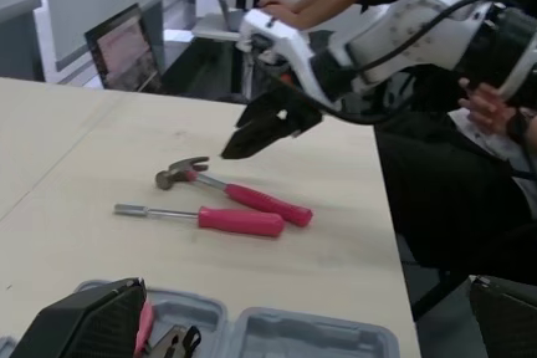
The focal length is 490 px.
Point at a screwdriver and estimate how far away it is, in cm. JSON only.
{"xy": [230, 220], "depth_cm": 48.1}
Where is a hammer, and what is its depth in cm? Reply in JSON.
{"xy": [189, 169], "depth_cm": 55.3}
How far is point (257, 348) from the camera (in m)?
0.356
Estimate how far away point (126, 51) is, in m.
1.071
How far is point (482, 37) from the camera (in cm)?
38.0
